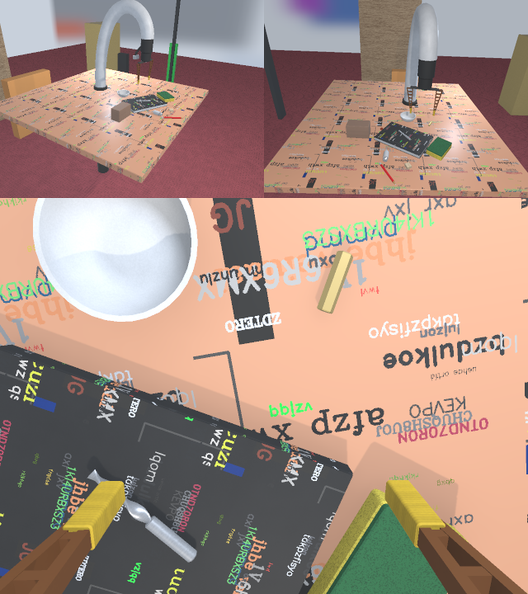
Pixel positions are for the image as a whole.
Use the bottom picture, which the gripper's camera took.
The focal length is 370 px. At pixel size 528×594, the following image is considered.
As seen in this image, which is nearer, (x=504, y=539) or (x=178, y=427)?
(x=178, y=427)

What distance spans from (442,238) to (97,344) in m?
0.21

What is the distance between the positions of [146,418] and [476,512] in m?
0.23

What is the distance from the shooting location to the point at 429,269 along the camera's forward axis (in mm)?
219

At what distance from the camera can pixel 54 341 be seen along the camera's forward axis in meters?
0.22

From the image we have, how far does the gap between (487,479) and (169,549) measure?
0.697ft

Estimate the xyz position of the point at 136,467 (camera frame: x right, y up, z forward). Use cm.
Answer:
(-7.6, -4.3, 22.3)

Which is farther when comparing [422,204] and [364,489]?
[364,489]

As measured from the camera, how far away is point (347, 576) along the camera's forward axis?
0.752 ft

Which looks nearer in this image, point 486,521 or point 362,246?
point 362,246

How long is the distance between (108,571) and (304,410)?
0.16m

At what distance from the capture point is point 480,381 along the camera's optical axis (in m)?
0.23

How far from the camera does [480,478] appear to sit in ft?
0.81

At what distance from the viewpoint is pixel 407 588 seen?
232 mm

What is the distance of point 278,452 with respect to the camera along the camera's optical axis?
0.734 ft

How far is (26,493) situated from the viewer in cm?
22.4

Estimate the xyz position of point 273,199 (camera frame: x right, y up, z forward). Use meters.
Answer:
(0.005, 0.109, 0.208)
